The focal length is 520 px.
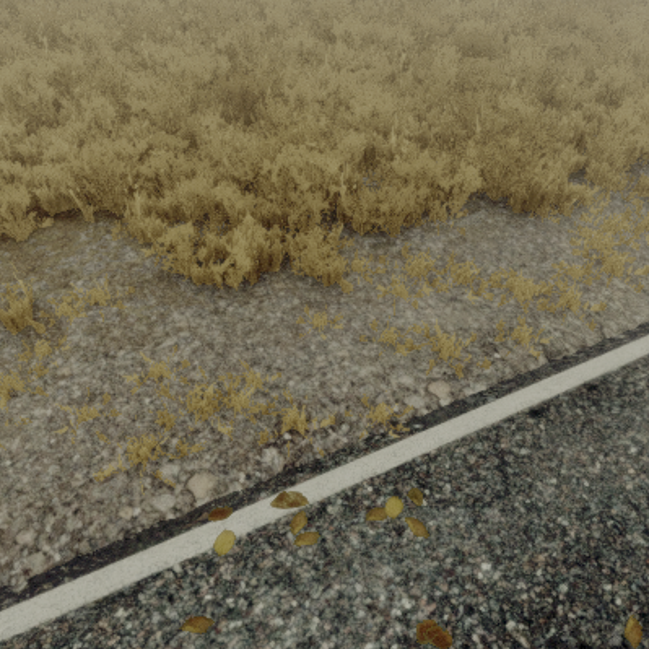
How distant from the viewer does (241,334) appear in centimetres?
448

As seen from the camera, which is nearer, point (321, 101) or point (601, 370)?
point (601, 370)

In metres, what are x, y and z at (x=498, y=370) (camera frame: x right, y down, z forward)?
(1.46, 0.40, 4.38)

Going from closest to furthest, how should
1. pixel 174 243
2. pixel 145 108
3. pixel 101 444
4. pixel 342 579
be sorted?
pixel 342 579, pixel 101 444, pixel 174 243, pixel 145 108

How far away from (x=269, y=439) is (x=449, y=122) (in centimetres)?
510

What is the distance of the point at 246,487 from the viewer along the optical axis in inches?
135

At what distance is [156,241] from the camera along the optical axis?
17.4 ft

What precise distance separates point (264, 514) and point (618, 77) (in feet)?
28.3

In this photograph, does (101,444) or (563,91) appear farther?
(563,91)

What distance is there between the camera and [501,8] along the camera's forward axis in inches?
425

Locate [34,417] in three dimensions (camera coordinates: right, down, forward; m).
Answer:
(-2.12, 0.69, 3.74)

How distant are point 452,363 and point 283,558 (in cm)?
221

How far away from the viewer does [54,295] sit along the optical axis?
464 centimetres

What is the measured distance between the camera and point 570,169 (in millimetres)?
6634

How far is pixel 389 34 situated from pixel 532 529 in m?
8.40

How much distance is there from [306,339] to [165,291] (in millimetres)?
1397

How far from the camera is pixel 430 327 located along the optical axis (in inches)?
186

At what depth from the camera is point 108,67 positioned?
696 centimetres

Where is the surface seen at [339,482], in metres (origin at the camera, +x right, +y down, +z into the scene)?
(0.10, 1.06, 3.39)

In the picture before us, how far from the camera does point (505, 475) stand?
349 centimetres

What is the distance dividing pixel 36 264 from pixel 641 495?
211 inches

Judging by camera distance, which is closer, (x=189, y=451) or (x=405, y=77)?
(x=189, y=451)

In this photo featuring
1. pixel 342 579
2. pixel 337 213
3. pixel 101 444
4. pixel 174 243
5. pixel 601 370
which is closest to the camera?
pixel 342 579
